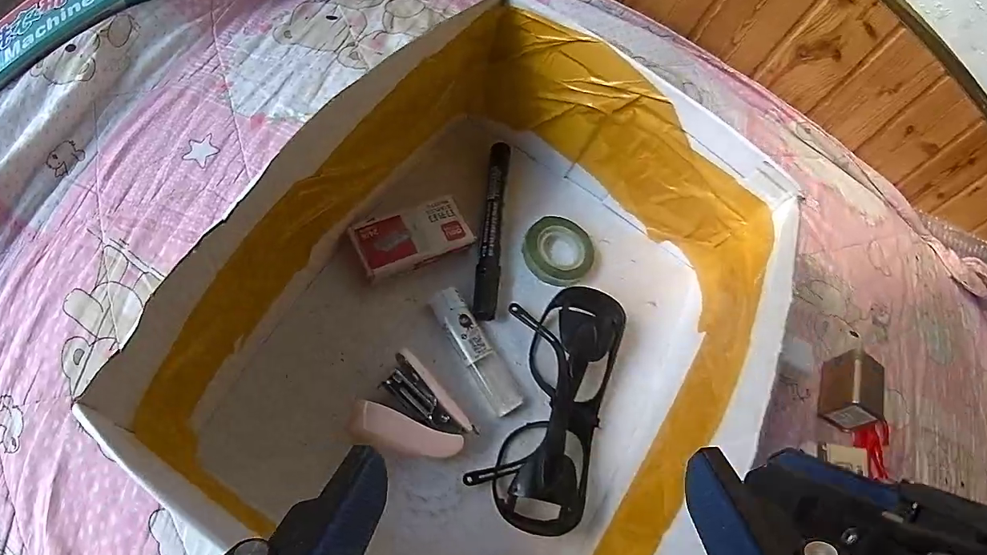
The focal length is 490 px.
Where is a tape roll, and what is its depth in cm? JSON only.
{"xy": [556, 247], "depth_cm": 33.1}
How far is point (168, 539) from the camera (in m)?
0.189
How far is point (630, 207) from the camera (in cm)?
34.9
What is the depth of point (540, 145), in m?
0.341
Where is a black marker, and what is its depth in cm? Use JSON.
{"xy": [497, 167], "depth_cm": 33.0}
